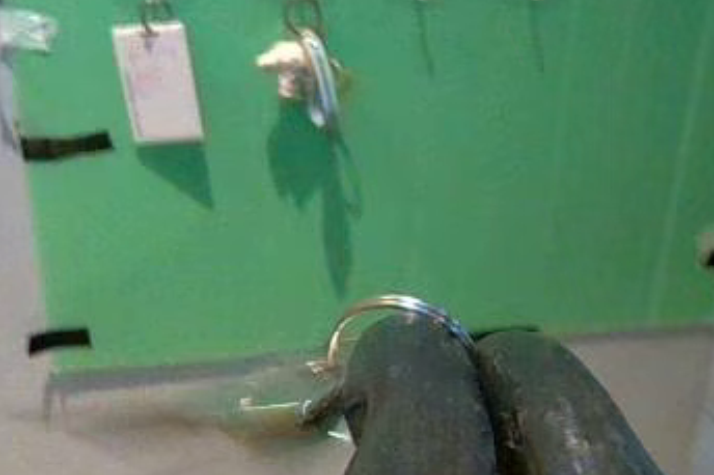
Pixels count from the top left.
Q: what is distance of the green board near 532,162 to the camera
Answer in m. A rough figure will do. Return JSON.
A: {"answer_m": 0.64}
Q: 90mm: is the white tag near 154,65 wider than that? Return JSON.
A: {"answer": false}
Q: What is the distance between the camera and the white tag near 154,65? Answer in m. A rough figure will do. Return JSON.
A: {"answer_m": 0.54}
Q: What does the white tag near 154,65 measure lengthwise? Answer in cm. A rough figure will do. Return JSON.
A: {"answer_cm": 7}
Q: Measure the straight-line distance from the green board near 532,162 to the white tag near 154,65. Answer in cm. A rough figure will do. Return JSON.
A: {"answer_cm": 28}
